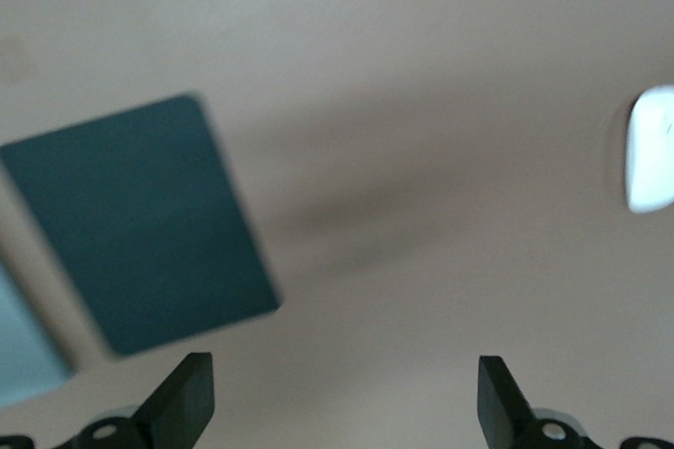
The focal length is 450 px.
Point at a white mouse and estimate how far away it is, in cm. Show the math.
Pixel: (661, 135)
Endpoints: (658, 209), (663, 86)
Apparent span = sqrt((663 - 658)^2 + (209 - 86)^2) = 123 px
Real span ≈ 11.9 cm
Distance from the camera = focal length * real span / apparent span = 450 * 11.9 / 123 = 43.5 cm
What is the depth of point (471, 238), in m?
0.428
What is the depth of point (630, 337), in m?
0.498
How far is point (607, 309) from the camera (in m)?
0.481
